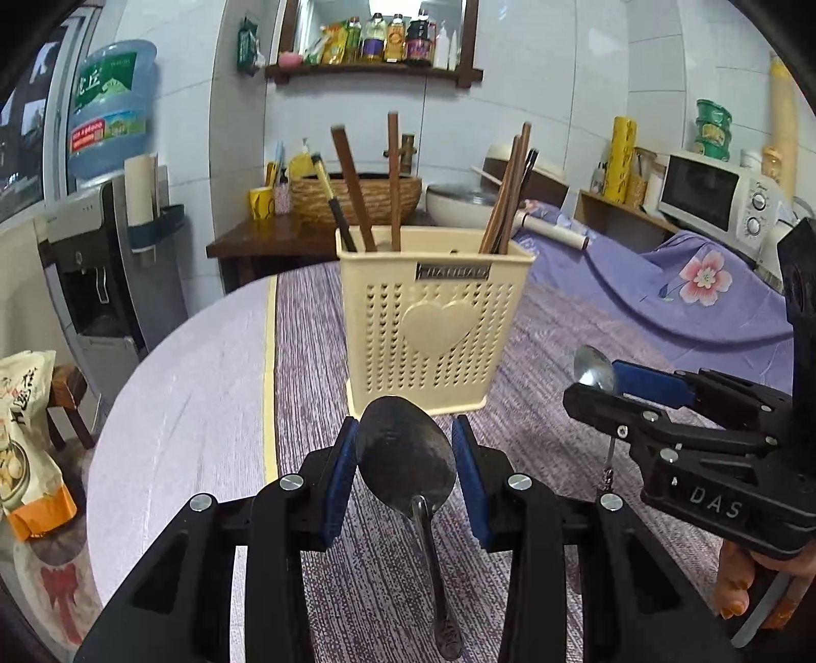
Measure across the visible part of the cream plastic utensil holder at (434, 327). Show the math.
Physical size ≈ 16.7 cm
Edges: (433, 227), (441, 413)
Size in pixels = √((441 - 433)² + (413 - 227)²) = 186 px
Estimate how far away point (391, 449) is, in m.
0.11
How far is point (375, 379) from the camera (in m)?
0.25
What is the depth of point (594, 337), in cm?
42.9
